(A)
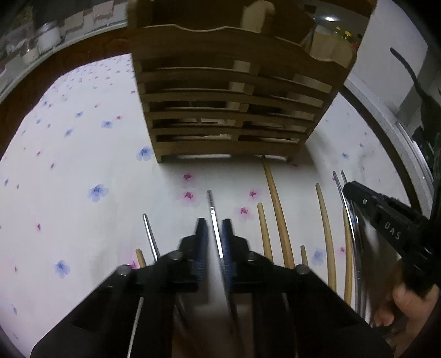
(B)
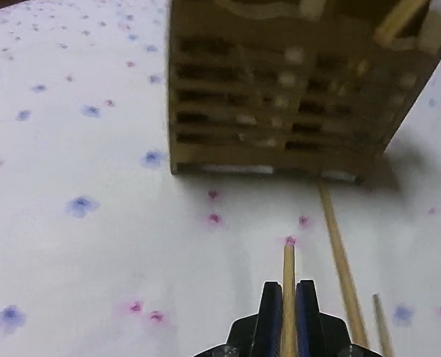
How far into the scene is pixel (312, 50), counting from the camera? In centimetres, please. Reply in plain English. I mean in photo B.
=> It's about 14.9 cm away.
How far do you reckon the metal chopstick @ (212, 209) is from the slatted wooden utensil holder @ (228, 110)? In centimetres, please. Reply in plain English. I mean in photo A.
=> About 7.6 cm, straight-line.
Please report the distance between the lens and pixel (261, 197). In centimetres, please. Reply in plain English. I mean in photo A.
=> I'd estimate 14.4 cm.
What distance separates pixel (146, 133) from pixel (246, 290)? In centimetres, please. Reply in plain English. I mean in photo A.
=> About 16.6 cm, straight-line.
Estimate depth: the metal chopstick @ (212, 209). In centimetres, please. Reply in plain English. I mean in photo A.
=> Looks like 13.3 cm.
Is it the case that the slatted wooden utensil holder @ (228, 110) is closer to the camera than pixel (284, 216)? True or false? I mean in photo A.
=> true
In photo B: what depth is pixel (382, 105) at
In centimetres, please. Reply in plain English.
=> Somewhere near 17.4 cm.
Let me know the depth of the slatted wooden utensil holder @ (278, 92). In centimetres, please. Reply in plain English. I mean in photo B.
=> The camera is 17.1 cm from the slatted wooden utensil holder @ (278, 92).
